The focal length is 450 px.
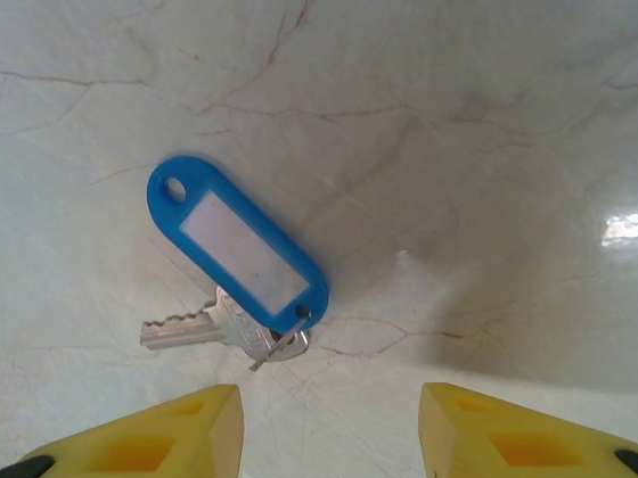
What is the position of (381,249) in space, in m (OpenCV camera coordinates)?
(0.013, 0.002, 0.091)

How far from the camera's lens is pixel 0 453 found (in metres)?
0.197

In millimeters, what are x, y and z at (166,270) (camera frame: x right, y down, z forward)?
(-38, 8, 112)

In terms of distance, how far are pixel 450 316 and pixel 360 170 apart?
37 millimetres

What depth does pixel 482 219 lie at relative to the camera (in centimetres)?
8.1

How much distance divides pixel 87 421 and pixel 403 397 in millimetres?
120

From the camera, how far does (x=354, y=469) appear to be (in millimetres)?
127

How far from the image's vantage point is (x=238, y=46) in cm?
8.0

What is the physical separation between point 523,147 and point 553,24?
0.019m

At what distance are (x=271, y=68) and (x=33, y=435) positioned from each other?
0.595ft

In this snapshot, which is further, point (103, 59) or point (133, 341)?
point (133, 341)

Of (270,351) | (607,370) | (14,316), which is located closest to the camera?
(607,370)

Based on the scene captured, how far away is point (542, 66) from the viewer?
6.7 cm

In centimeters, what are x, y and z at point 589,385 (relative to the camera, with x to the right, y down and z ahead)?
(5.6, 3.0, 9.1)

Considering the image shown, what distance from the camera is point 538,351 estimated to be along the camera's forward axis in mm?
91

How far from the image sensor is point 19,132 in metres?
0.105

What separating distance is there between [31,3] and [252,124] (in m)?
0.051

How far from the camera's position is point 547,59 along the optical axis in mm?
67

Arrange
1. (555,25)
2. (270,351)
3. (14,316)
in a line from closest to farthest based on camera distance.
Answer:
1. (555,25)
2. (270,351)
3. (14,316)

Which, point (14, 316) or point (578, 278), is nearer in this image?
point (578, 278)

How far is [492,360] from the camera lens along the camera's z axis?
9.5 cm

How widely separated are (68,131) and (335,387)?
88 millimetres
